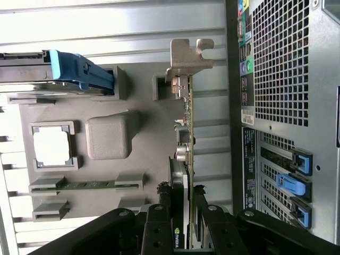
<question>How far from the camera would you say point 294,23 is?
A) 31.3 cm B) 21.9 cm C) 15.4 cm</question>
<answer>C)</answer>
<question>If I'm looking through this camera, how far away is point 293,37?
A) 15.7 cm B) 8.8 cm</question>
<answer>A)</answer>
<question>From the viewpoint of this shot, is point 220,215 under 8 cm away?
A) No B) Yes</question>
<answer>A)</answer>
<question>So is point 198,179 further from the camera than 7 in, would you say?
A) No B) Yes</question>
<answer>B)</answer>
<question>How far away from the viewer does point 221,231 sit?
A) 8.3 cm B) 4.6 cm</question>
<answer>A)</answer>
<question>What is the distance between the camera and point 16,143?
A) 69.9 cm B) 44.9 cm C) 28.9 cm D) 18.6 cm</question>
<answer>C)</answer>
